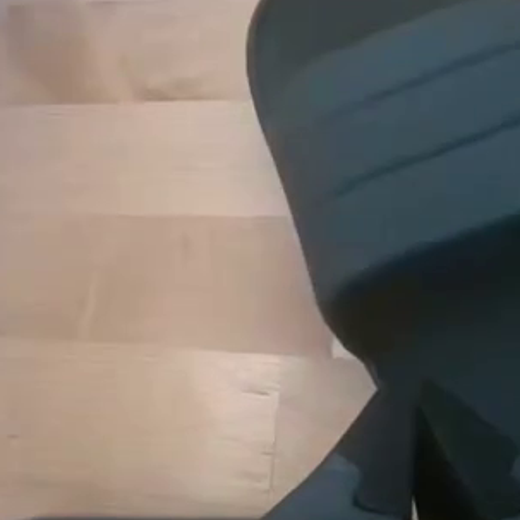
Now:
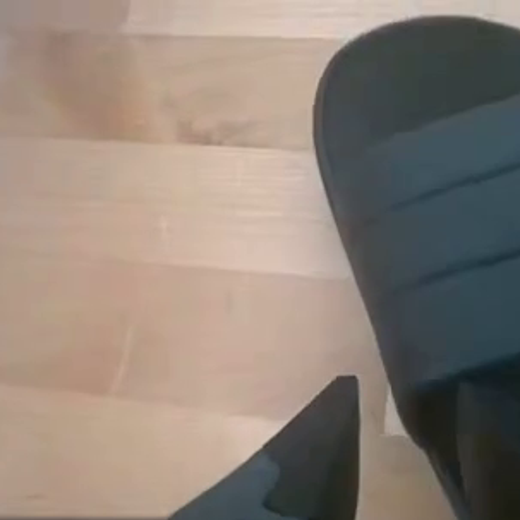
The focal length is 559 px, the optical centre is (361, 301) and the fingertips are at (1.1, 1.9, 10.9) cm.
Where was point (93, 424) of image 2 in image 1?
[66, 367]
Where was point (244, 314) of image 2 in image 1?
[199, 256]
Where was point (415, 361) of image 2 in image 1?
[333, 264]
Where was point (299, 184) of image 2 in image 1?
[243, 132]
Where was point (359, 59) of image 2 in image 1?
out of view
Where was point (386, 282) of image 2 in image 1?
[311, 193]
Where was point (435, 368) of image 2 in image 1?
[350, 267]
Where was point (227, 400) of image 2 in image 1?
[189, 337]
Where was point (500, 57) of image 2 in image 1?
out of view
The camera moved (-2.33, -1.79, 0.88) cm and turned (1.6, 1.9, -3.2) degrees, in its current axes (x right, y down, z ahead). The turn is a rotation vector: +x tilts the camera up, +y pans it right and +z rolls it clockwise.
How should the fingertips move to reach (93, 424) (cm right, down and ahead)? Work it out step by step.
Match in image 1: (66, 367)
Lens distortion: small
Corrected for the turn = (66, 367) rotated by (-1.6, -1.9, 3.2) degrees = (37, 367)
Disparity in y = 367 - 424 = -57 px
Pixels from centre = 367 - 301 = 66 px
Depth = (focal length * move down - pixels from centre * move ahead) / disparity = (559 * (-1.79) - 66 * 0.88) / (-57) = (-1000.61 - 58.08) / (-57) = -1058.69 / (-57) = 18.6 cm
Right of the camera = (x - centre x) * depth / focal length = (93 - 361) * 18.6 / 559 = -8.9 cm
Down from the camera = (y - centre y) * depth / focal length = (424 - 301) * 18.6 / 559 = 4.1 cm
Offset = (right, down, depth) - fingertips = (-8.9, 4.1, 18.6) - (1.1, 1.9, 10.9) = (-10.0, 2.2, 7.7) cm
Is that point where the fingertips would close? no
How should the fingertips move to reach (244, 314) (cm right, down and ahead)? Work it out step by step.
Match in image 1: (199, 256)
Lens distortion: small
Corrected for the turn = (199, 256) rotated by (-1.6, -1.9, 3.2) degrees = (181, 262)
Disparity in x = 181 - 244 = -63 px
Pixels from centre = 181 - 361 = -180 px
Depth = (focal length * move right - pixels from centre * move ahead) / disparity = (559 * (-2.33) - (-180) * 0.88) / (-63) = (-1302.47 - (-158.4)) / (-63) = -1144.07 / (-63) = 18.2 cm
Right of the camera = (x - centre x) * depth / focal length = (244 - 361) * 18.2 / 559 = -3.8 cm
Down from the camera = (y - centre y) * depth / focal length = (314 - 301) * 18.2 / 559 = 0.4 cm
Offset = (right, down, depth) - fingertips = (-3.8, 0.4, 18.2) - (1.1, 1.9, 10.9) = (-4.9, -1.5, 7.3) cm
Is that point where the fingertips would close? no
